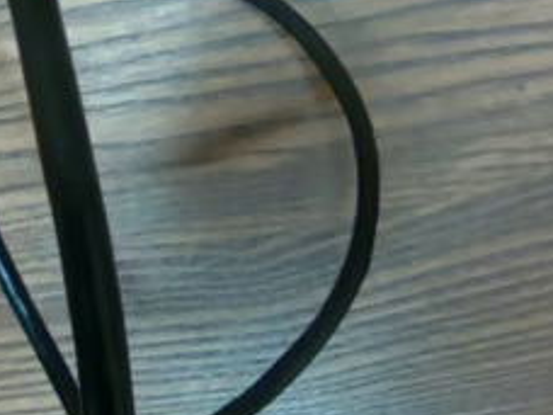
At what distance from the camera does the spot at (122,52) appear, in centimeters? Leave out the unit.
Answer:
20.0
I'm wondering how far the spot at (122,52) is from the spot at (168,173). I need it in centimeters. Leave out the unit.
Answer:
3.4
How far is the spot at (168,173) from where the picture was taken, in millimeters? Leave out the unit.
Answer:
207
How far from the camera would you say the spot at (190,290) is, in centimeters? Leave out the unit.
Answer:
21.5
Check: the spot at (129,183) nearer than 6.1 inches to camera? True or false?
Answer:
False.
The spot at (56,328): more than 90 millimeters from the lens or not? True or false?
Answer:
True.
